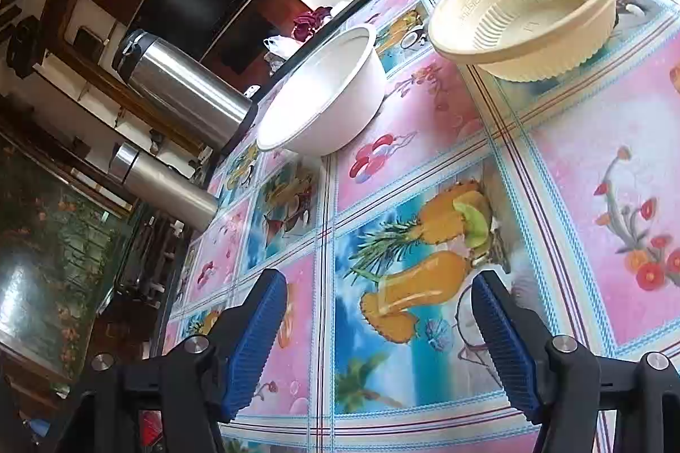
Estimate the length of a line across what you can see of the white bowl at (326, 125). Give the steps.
Actual size ≈ 10.4 cm
Opposite edges: (281, 147), (375, 52)
Apparent size = √((375 − 281)² + (147 − 52)²) = 134 px
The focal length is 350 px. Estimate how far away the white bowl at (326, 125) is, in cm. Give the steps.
Distance = focal length × actual size / apparent size = 350 × 10.4 / 134 = 27.2 cm
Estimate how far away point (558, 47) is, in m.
0.149
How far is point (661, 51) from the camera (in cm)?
13.1
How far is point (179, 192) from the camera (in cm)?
46.5
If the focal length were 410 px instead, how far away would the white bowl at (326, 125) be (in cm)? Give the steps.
Distance = focal length × actual size / apparent size = 410 × 10.4 / 134 = 31.8 cm
